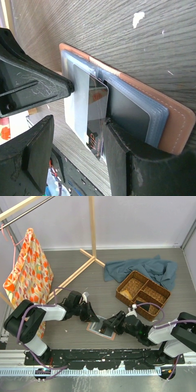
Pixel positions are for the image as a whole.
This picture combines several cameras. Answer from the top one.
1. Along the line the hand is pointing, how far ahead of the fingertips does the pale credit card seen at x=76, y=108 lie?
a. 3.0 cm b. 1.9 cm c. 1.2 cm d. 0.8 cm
a
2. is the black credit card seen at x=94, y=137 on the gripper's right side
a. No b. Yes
b
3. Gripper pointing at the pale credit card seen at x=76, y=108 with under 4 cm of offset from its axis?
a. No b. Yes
b
